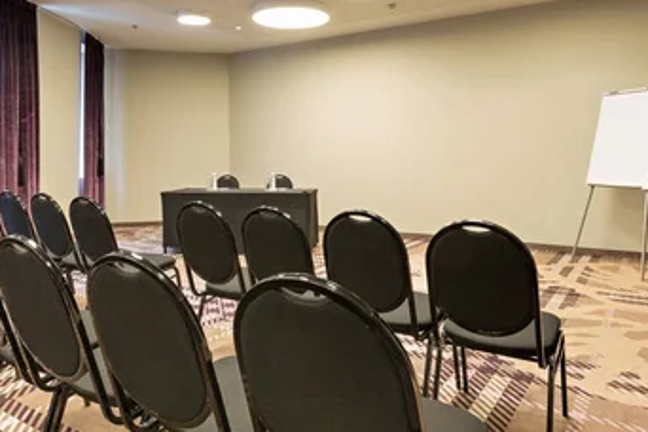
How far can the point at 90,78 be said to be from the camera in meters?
7.97

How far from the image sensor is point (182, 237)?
3076mm

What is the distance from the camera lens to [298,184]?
8.93 m

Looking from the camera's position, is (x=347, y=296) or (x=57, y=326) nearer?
(x=347, y=296)

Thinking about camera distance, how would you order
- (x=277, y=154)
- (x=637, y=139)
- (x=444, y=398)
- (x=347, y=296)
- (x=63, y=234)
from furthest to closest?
1. (x=277, y=154)
2. (x=637, y=139)
3. (x=63, y=234)
4. (x=444, y=398)
5. (x=347, y=296)

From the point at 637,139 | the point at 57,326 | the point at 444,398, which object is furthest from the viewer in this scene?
the point at 637,139

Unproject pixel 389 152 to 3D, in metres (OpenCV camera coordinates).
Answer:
(1.00, -1.01, 7.95)

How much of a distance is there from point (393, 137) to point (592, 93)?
107 inches

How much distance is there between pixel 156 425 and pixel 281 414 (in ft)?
1.87

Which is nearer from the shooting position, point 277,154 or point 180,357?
point 180,357

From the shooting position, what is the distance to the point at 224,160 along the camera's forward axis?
31.2 feet

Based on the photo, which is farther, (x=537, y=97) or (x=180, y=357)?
(x=537, y=97)

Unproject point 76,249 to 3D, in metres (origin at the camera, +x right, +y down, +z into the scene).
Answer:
(-1.75, 0.23, 3.57)

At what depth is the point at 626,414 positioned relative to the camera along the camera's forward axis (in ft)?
8.76

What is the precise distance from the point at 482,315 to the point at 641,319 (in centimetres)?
273

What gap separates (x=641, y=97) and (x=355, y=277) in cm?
484

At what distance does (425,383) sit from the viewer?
265 centimetres

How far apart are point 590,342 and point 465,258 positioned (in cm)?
214

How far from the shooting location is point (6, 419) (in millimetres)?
2484

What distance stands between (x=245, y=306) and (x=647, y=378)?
2.86 m

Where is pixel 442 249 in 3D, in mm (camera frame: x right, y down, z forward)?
(472, 125, 2116)

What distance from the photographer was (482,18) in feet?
23.0

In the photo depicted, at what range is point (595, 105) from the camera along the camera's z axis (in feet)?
21.0
